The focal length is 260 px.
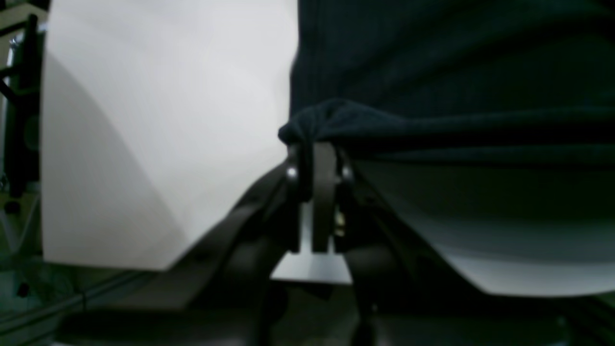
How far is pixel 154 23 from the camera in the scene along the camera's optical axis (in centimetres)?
22.4

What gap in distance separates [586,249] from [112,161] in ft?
1.143

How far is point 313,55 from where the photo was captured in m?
0.188

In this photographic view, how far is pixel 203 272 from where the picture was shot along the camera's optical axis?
5.6 cm

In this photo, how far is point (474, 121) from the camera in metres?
0.144

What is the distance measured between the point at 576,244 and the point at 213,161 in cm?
24.3

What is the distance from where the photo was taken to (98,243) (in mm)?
232

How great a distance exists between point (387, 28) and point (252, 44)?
0.101 metres

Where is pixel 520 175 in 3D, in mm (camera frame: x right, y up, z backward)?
(124, 0, -154)

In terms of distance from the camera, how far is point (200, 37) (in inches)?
8.41

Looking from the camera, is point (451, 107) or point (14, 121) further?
point (14, 121)

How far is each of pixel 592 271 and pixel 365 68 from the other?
7.02 inches

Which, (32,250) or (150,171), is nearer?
(150,171)

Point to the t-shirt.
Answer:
(456, 63)

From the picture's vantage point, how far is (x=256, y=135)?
20.2cm

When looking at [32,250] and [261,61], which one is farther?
[32,250]

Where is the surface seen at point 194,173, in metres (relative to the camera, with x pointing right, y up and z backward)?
(-0.096, 0.002, -0.213)

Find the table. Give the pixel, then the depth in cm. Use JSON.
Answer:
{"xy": [158, 120], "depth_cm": 22.1}

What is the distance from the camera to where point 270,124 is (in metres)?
0.199
